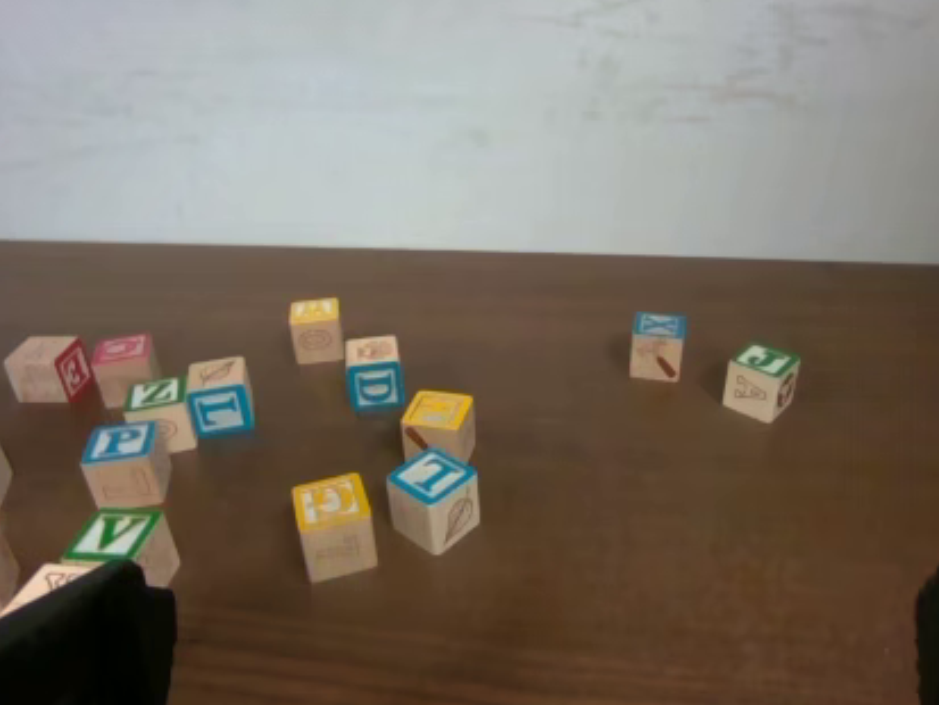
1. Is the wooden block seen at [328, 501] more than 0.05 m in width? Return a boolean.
False
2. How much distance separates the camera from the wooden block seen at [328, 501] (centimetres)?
32.3 cm
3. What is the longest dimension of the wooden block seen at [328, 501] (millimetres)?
42 mm
